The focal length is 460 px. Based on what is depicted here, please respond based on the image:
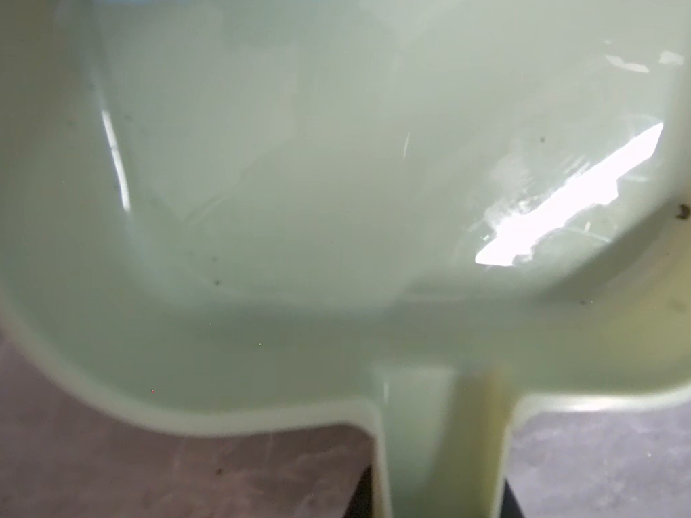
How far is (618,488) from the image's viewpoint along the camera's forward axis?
0.103 metres

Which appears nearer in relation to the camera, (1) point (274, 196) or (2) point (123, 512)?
(1) point (274, 196)

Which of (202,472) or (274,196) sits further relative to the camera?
(202,472)

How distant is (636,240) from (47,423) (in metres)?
0.118

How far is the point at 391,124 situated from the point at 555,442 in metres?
0.076

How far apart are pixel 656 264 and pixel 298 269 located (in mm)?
69

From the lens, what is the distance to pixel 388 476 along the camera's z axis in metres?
0.071

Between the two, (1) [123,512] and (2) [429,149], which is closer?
(2) [429,149]

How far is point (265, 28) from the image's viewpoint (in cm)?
7.4

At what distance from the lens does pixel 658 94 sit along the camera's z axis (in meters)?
0.073

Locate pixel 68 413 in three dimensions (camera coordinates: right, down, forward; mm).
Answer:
(-50, 27, 99)

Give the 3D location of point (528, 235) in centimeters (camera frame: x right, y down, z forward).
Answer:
(3.5, -0.4, 8.2)

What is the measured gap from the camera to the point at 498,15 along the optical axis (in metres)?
0.071

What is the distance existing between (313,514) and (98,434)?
45 millimetres

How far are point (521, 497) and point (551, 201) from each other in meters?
0.067

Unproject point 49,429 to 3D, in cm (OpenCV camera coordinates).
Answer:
(-5.4, 3.0, 10.1)

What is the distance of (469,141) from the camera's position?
0.255ft

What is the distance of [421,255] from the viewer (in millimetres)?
84

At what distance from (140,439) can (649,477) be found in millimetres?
114

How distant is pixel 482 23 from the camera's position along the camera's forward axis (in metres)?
0.072

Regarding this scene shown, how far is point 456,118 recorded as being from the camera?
77 mm
